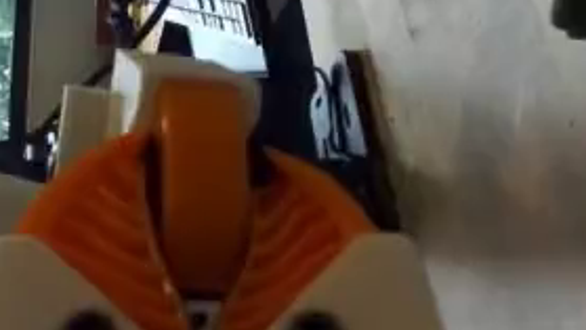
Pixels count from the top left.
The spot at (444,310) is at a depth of 39.0 centimeters.
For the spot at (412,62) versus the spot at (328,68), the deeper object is the spot at (328,68).
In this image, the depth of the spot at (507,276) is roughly 34.5 centimeters.
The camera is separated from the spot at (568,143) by 31.2 centimeters.
